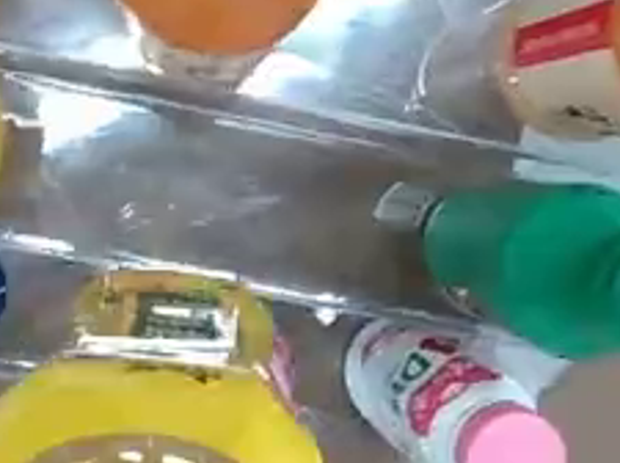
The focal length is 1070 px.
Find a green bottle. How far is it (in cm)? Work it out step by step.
Location: (566, 265)
Opposite edges: (586, 358), (614, 192)
Apparent size = sqrt((614 - 586)^2 + (358 - 192)^2) = 168 px
True size: about 5.9 cm
Distance from the camera = focal length * true size / apparent size = 1070 * 5.9 / 168 = 37.6 cm
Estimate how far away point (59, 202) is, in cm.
56.0
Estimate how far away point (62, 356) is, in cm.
20.0
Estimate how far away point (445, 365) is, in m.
0.467
